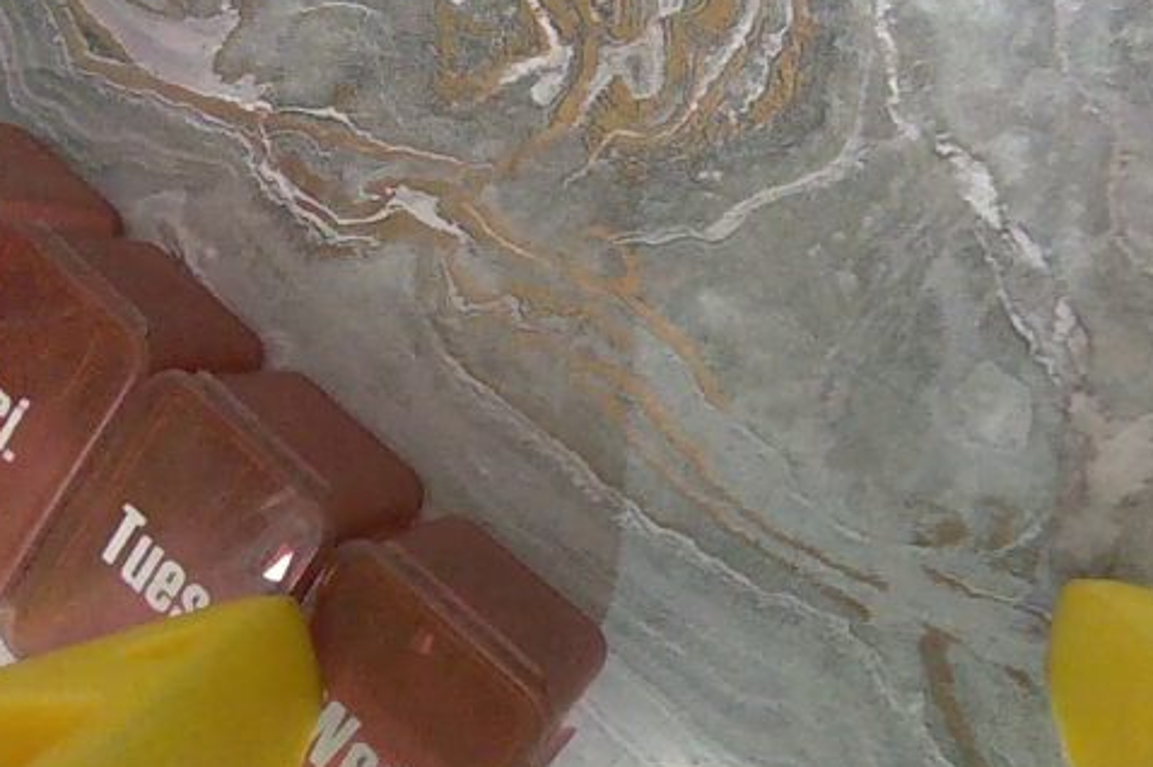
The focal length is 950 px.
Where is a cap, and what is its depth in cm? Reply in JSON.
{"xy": [454, 662], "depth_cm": 9.2}
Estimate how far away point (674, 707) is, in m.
0.108
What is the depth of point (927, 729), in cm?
10.1
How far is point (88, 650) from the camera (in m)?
0.078
